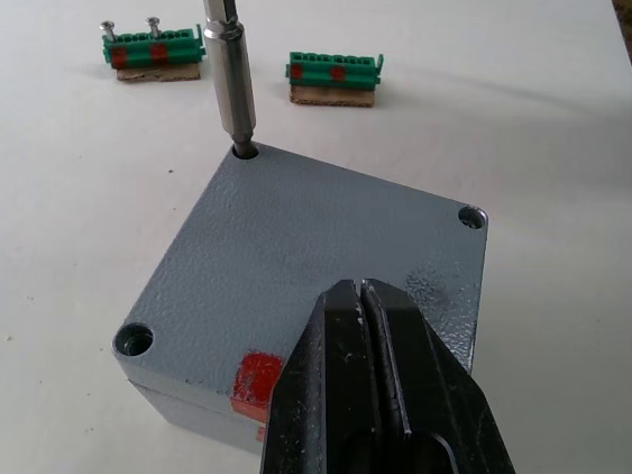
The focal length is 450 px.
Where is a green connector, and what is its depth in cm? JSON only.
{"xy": [309, 70], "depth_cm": 22.8}
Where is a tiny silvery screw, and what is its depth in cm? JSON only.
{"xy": [107, 25], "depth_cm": 21.5}
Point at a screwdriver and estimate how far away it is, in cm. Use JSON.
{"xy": [223, 36], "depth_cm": 10.2}
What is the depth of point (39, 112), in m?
0.214
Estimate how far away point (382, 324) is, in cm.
8.0
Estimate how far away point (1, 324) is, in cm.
15.6
